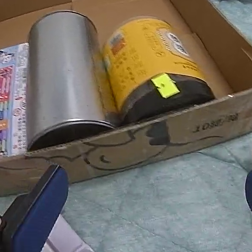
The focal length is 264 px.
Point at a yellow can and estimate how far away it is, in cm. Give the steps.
Position in the image: (145, 57)
Opposite edges: (108, 78), (189, 55)
Apparent span = √((189 − 108)² + (78 − 55)²) = 84 px
True span ≈ 7.3 cm
Depth = focal length × true span ÷ apparent span = 264 × 7.3 ÷ 84 = 22.9 cm
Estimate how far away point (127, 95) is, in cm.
20.8
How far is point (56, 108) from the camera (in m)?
0.185
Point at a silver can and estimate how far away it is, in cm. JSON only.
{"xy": [62, 74], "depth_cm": 20.6}
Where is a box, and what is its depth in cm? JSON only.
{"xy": [197, 125], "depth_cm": 21.7}
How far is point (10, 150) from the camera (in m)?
0.207
